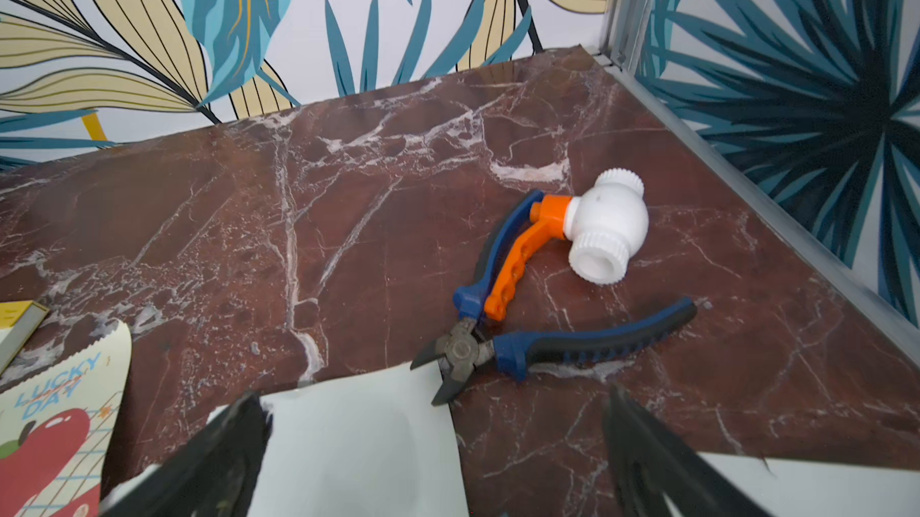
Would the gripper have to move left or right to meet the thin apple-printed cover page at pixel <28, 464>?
left
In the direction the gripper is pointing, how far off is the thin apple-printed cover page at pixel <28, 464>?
approx. 0.05m
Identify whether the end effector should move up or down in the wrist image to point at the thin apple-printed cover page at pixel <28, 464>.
down
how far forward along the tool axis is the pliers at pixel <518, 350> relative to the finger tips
approx. 0.06m
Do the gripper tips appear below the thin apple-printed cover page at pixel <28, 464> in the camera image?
no
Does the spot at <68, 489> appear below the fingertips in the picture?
yes
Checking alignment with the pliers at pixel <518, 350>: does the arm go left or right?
right
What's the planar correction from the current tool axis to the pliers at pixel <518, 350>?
0.04m right, 0.05m down
